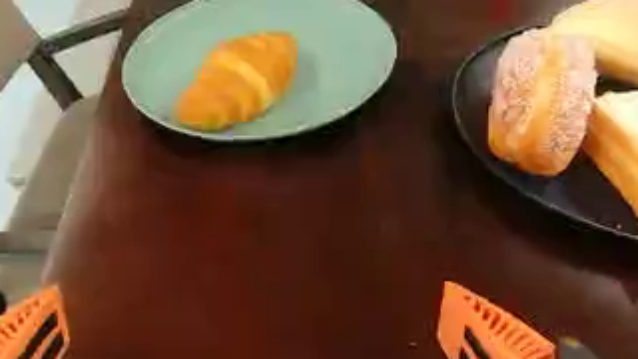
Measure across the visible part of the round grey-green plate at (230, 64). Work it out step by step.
Physical span: about 25.4 cm
Opposite edges: (122, 64), (393, 64)
Span in pixels = 393 - 122 = 271 px
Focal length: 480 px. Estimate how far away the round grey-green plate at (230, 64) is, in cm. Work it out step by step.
Distance = focal length * physical span / span in pixels = 480 * 25.4 / 271 = 45.0 cm
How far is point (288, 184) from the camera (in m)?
0.359
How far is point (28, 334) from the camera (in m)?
0.152
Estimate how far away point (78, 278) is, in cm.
32.2
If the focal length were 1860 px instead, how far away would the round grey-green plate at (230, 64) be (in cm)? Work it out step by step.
Distance = focal length * physical span / span in pixels = 1860 * 25.4 / 271 = 174.3 cm
